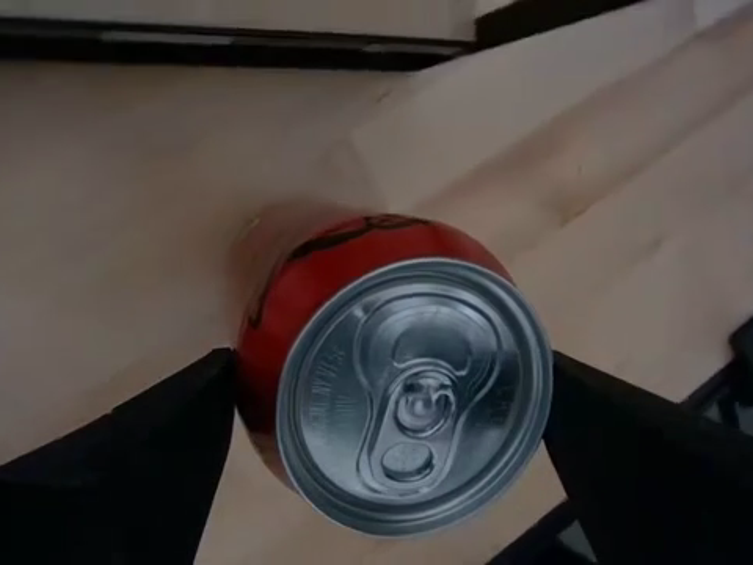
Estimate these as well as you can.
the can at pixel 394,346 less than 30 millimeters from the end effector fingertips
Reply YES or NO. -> YES
